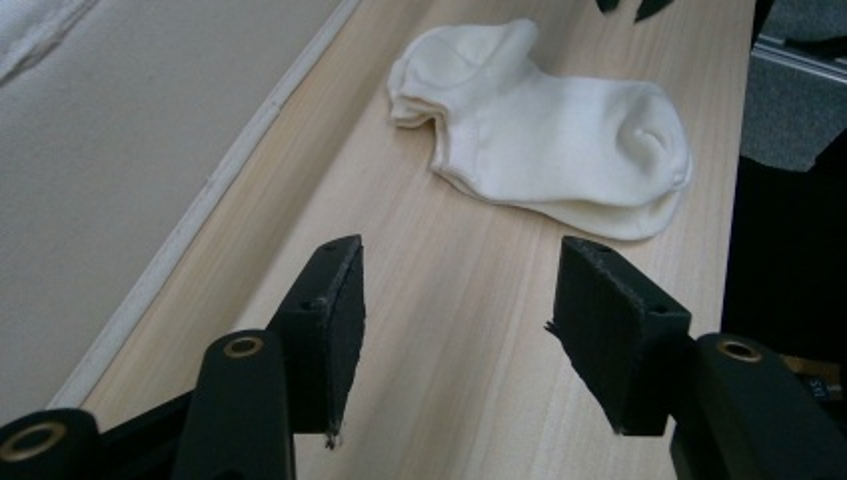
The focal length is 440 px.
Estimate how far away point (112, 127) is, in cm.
13.4
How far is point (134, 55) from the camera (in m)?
0.13
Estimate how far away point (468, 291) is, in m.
0.18
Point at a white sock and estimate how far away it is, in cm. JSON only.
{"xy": [562, 147], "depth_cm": 21.4}
